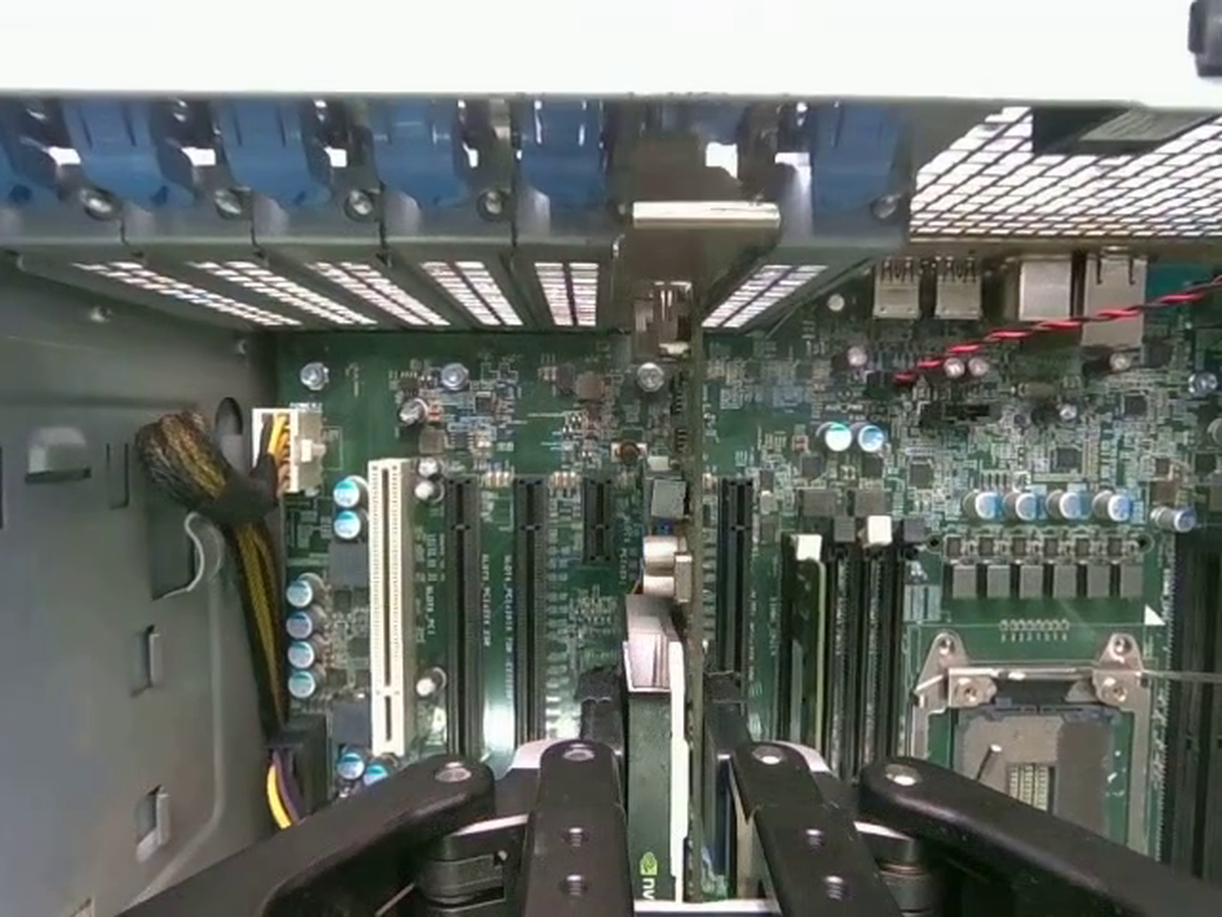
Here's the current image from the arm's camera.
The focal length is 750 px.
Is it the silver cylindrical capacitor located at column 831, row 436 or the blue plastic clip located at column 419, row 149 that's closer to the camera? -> Should be the blue plastic clip.
